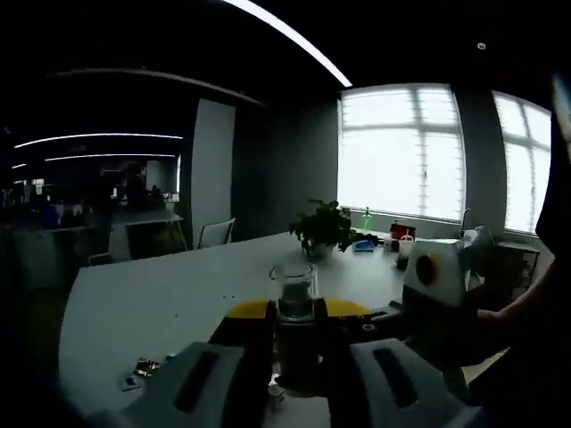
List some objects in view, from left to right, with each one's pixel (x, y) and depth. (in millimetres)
1. office chair: [214, 234], 1313 mm
2. green potted plant: [329, 226], 1004 mm
3. red box: [397, 231], 1262 mm

